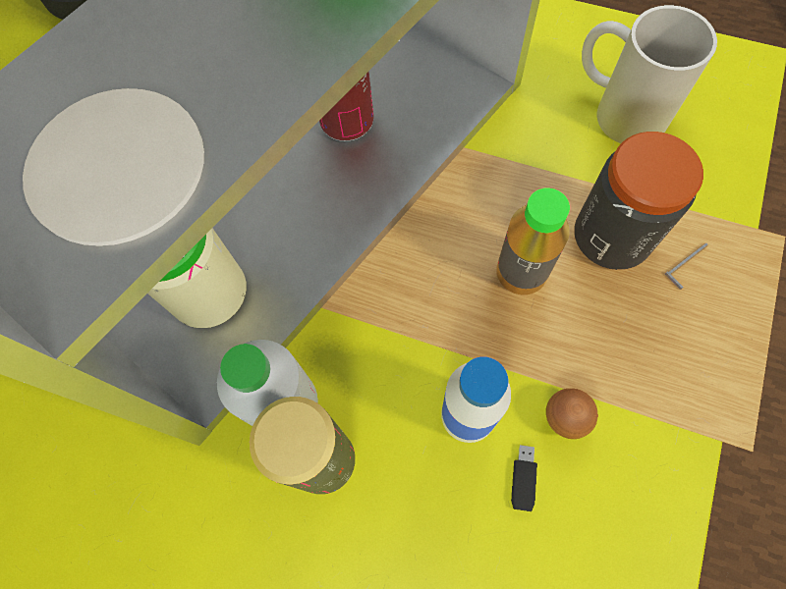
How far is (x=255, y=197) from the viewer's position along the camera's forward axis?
0.564 m

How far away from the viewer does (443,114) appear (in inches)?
23.21

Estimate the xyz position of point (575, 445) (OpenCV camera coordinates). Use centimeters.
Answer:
(14.7, 12.2, 48.8)

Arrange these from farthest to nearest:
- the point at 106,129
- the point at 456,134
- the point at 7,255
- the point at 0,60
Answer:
1. the point at 0,60
2. the point at 456,134
3. the point at 106,129
4. the point at 7,255

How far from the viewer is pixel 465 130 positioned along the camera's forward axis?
58.2 centimetres

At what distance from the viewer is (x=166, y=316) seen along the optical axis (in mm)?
525

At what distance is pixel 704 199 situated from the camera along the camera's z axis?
56.2 centimetres

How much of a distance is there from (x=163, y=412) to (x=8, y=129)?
0.197m

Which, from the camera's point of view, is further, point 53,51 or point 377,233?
point 377,233

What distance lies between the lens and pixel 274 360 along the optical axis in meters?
0.415

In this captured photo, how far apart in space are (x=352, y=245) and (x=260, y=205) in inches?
3.80

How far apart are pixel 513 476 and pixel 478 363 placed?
143 millimetres

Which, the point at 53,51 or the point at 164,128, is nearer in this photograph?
the point at 164,128

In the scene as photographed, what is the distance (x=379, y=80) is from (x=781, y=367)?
1251 millimetres

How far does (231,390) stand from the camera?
40.7 centimetres

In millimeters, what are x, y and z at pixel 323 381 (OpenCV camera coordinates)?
(-59, 74, 515)

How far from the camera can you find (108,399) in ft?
1.128
